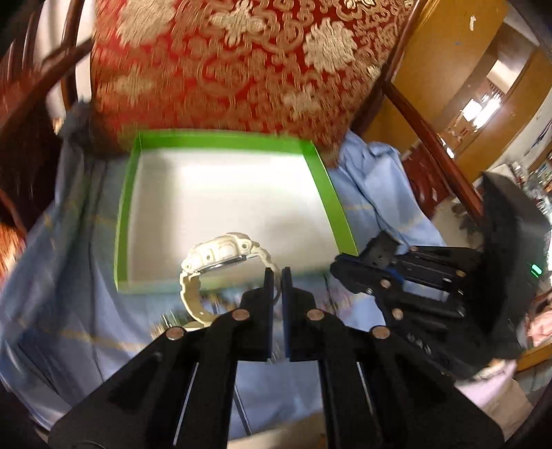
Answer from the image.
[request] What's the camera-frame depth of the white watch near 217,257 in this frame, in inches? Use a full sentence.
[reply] The white watch near 217,257 sits 4.6 inches from the camera.
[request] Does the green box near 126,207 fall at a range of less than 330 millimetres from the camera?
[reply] Yes
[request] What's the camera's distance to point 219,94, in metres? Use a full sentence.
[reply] Point 219,94 appears at a camera distance of 0.220 metres.
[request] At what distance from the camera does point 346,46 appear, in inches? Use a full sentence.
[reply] Point 346,46 has a depth from the camera of 7.4 inches.
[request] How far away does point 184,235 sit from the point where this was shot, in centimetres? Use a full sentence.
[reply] The distance between the lens and point 184,235 is 25.7 centimetres.
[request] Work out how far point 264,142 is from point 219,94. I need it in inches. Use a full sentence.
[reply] Taking depth into account, point 264,142 and point 219,94 are 4.2 inches apart.
